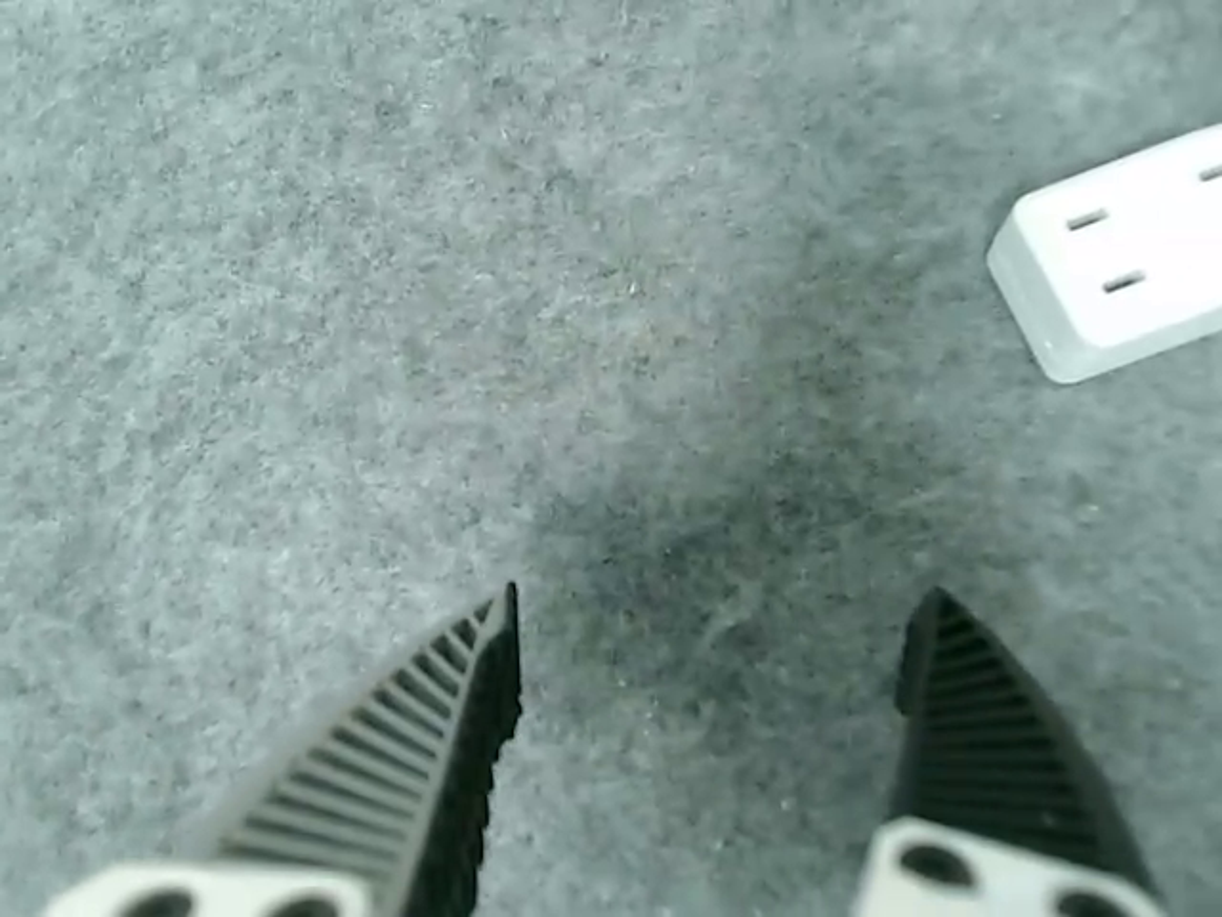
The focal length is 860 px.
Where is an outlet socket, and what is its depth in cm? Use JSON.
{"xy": [1117, 268], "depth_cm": 11.5}
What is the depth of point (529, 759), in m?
0.135
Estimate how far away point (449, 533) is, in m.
0.141
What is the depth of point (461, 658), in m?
0.106
